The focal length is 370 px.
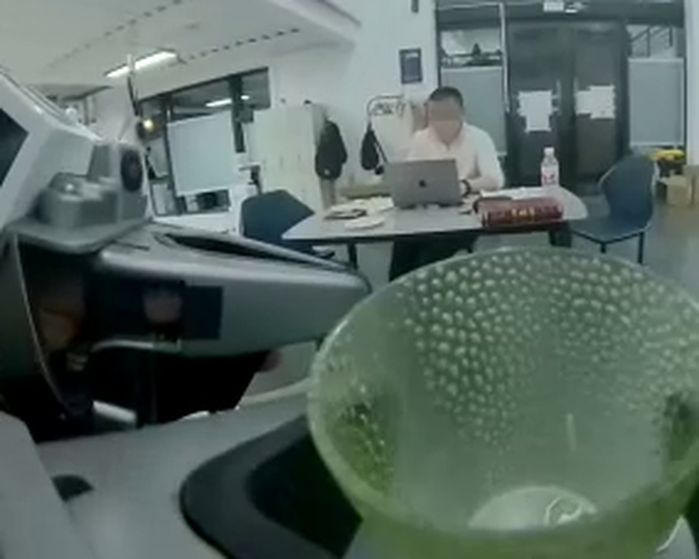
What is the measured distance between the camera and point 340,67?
472.9 cm

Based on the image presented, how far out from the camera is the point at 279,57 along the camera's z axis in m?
5.015

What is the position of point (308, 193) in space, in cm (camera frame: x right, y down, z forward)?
(-54.9, -107.8, 495.3)

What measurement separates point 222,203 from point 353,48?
110.18 inches

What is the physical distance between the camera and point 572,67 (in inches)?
146.88

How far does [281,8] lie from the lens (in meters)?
3.236

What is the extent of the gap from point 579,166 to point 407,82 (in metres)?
2.628

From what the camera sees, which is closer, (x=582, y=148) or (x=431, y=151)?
(x=431, y=151)

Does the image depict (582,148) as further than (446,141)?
Yes

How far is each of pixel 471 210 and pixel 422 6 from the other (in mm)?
4158

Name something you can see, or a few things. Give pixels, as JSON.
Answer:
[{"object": "cup", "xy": [518, 417]}]

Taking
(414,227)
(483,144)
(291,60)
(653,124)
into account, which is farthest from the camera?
(291,60)

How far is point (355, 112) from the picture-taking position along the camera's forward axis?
4.861 m

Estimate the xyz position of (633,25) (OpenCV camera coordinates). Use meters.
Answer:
(3.442, -3.405, 3.157)

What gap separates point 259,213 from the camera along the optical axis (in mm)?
2265

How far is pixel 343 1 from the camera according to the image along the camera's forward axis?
13.565 feet

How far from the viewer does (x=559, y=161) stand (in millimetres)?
4250

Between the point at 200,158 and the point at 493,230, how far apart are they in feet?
18.121
